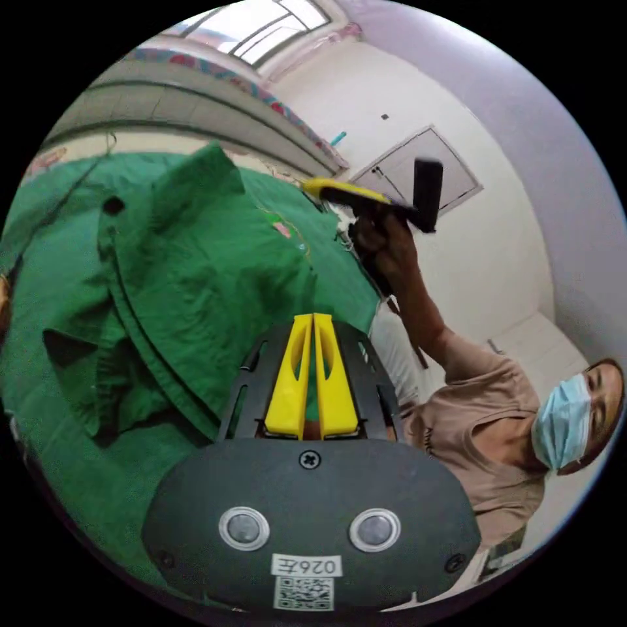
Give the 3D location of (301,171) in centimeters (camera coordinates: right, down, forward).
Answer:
(-17.3, -178.4, 178.9)

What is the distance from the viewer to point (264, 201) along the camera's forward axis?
532 millimetres

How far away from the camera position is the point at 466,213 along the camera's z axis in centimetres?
181.0

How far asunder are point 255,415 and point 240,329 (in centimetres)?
19.7

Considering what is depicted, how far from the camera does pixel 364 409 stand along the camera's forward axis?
67mm

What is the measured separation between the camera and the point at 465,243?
2.002 metres

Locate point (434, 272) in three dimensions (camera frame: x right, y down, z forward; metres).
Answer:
(1.796, -0.712, 2.373)

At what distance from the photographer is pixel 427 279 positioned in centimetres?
245.5

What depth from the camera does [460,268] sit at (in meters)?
2.178

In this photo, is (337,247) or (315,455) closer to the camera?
(315,455)

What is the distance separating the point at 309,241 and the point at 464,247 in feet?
8.869

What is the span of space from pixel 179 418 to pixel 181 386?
47 mm

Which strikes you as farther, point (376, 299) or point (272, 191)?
point (376, 299)

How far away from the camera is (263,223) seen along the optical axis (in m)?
0.444

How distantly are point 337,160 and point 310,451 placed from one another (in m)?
2.861

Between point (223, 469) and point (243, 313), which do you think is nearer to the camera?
point (223, 469)

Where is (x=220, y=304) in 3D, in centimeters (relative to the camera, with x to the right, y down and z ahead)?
(-13.0, -2.1, 23.0)

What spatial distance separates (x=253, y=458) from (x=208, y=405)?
0.161 metres

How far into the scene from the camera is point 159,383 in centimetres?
13.6

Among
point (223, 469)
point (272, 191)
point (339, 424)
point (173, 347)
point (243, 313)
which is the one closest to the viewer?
point (223, 469)

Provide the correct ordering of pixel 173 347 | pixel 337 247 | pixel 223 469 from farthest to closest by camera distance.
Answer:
pixel 337 247 > pixel 173 347 > pixel 223 469

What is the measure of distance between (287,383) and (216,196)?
0.466 metres

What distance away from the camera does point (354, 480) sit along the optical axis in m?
0.040
